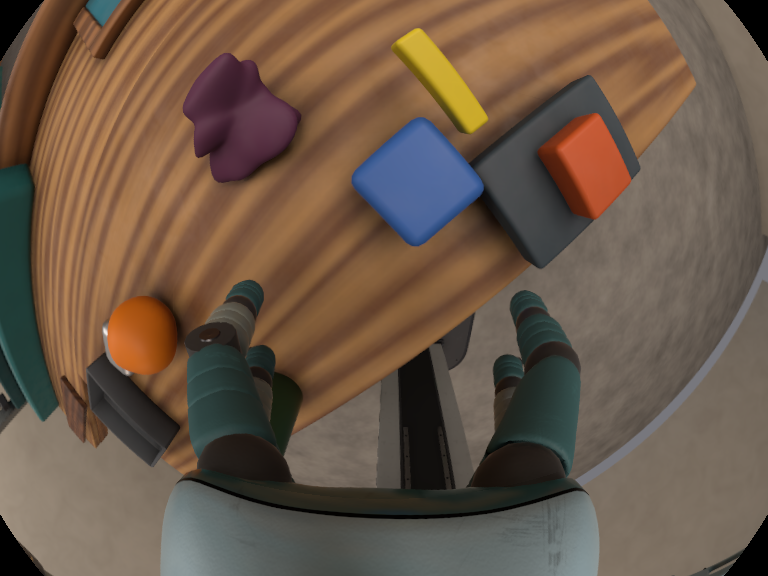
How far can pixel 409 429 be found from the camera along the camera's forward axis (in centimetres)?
58.4

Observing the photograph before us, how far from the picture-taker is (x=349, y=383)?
0.884ft

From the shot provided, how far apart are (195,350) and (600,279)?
158.6cm

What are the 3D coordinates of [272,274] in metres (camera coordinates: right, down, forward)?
(-0.099, -0.012, 0.225)

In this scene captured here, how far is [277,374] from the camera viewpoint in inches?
10.27

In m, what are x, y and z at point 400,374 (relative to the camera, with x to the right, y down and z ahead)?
(0.050, 0.261, 0.780)

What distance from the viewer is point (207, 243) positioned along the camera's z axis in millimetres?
214

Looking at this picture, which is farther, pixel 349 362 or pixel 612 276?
pixel 612 276

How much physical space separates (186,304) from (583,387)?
2.06 metres

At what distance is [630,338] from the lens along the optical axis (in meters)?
1.24

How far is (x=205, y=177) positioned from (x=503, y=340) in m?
1.34

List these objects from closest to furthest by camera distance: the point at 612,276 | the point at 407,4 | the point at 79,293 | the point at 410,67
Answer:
1. the point at 410,67
2. the point at 407,4
3. the point at 79,293
4. the point at 612,276

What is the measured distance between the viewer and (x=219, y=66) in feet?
0.33

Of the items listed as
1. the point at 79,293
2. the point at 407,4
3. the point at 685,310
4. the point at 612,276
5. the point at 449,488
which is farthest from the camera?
the point at 685,310

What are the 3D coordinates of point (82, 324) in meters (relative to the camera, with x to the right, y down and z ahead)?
(-0.568, 0.069, 0.270)

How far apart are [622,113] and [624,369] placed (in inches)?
82.25

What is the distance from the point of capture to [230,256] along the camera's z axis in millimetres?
219

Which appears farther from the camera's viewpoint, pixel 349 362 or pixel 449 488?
pixel 449 488

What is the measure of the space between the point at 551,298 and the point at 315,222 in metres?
1.29

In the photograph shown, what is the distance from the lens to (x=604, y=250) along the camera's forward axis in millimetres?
1039

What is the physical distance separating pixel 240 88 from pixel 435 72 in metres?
0.12

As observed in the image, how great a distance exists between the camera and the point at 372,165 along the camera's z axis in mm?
136

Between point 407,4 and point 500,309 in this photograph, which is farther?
point 500,309
